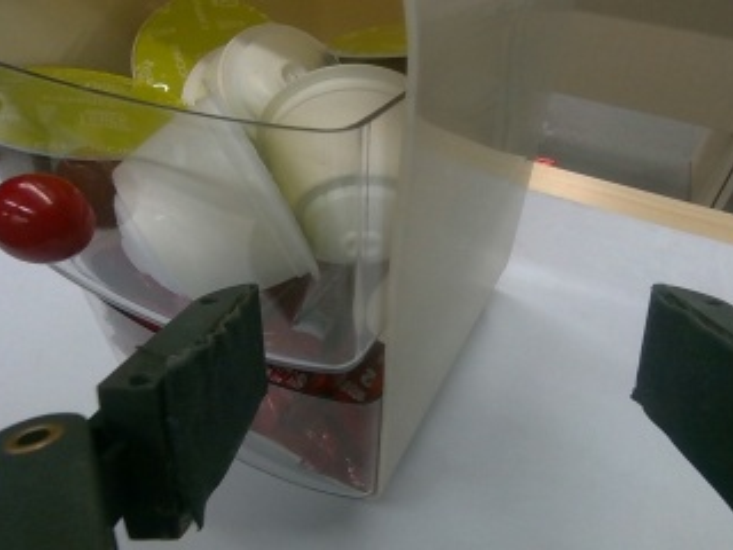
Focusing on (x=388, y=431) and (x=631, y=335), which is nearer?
(x=388, y=431)

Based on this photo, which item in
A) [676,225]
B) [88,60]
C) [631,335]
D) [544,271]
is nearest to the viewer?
[88,60]

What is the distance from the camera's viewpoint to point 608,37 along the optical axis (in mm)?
1265

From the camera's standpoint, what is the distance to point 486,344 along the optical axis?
0.837 ft

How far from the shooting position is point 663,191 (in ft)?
5.207

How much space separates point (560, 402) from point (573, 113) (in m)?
2.095

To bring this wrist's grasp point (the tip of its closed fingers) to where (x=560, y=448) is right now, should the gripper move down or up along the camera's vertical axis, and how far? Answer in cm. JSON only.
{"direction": "down", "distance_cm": 6.7}

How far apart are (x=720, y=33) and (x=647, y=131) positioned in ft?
2.675

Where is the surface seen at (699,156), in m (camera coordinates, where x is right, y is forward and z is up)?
(1.139, 1.605, 0.404)

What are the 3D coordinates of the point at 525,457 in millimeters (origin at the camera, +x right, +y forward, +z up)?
(68, 208, -78)

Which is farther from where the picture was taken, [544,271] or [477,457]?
[544,271]

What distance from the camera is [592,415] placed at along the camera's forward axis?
0.732 feet

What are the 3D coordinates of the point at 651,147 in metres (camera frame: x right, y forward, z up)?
(1.098, 1.825, 0.490)

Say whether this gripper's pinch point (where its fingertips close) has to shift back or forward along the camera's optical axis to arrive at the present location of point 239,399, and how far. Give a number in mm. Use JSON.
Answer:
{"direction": "back", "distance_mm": 26}

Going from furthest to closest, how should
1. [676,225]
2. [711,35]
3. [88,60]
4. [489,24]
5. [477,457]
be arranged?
[711,35], [676,225], [477,457], [88,60], [489,24]

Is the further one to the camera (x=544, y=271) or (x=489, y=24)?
(x=544, y=271)

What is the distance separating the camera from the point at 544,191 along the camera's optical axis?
0.392 metres

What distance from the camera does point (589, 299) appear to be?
282 millimetres

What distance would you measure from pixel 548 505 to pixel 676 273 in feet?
0.623

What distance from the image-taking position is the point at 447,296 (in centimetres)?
16.1

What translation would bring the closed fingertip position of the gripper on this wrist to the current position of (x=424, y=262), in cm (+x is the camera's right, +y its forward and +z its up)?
(-0.3, 1.1, 1.2)

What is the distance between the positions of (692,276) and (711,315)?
0.269 metres

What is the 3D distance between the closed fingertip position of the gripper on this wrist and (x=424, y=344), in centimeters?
4.6

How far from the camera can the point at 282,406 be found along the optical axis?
154mm

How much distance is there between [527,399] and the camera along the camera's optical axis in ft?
0.752

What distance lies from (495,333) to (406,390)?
121 mm

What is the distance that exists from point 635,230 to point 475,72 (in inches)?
11.16
